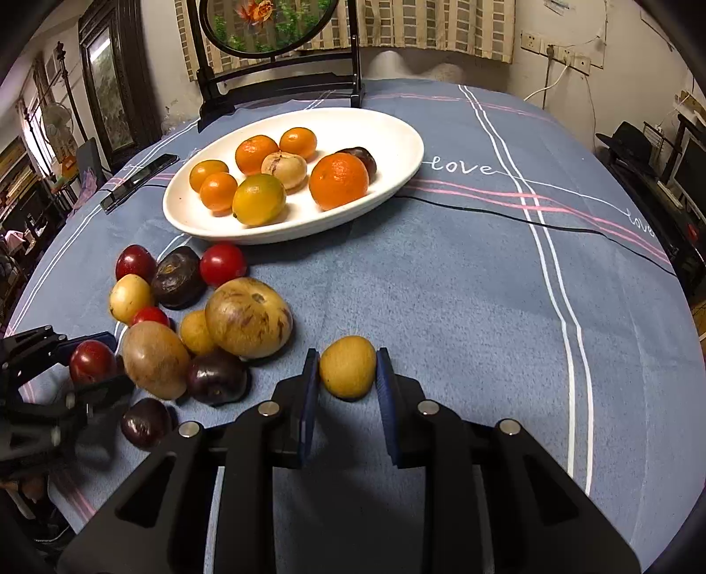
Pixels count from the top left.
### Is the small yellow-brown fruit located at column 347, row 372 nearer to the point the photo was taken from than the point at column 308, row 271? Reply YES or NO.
YES

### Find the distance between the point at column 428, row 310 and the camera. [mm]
145 mm.

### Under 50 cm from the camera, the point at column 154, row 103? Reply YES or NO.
NO

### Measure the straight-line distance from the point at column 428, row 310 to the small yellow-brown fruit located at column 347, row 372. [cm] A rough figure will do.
roughly 6 cm

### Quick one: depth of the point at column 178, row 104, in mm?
1061 mm.

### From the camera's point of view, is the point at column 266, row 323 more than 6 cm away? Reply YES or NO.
YES

